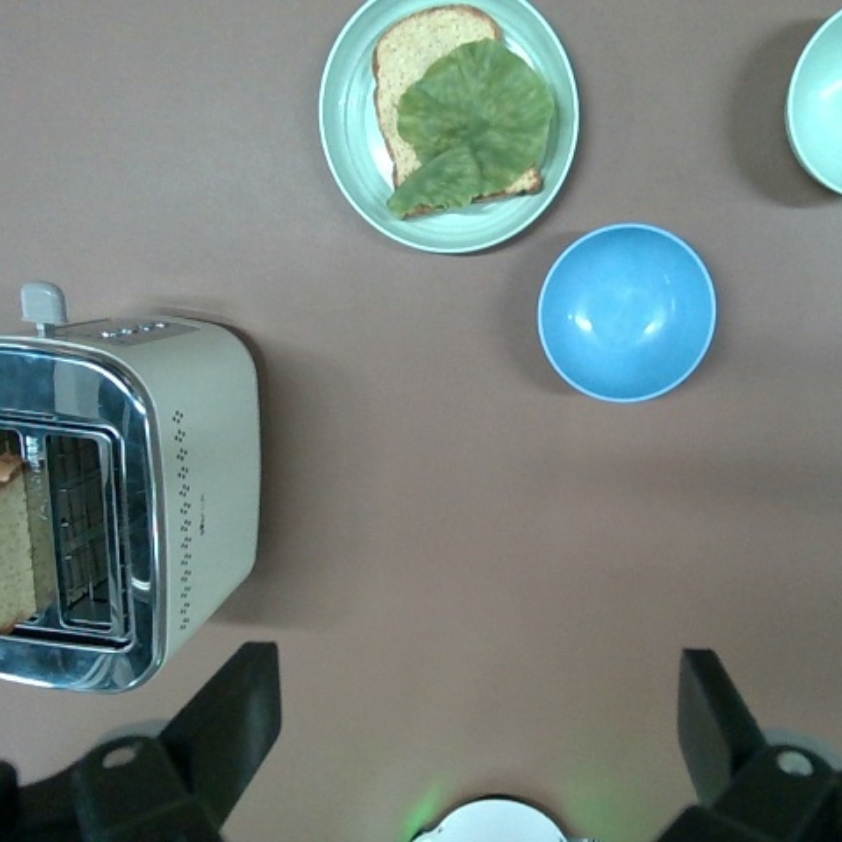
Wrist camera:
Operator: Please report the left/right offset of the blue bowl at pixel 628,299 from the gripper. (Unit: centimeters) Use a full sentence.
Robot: Centering the tool tip on the blue bowl at pixel 628,299 calls for a sideways translation of 9.5 centimeters to the right.
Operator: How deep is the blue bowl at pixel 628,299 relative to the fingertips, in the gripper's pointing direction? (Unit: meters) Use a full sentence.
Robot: The along-axis distance from the fingertips to the blue bowl at pixel 628,299 works out to 0.400 meters.
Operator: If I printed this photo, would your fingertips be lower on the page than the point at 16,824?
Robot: No.
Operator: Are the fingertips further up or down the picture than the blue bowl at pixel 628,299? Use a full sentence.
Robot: The fingertips are further down in the picture.
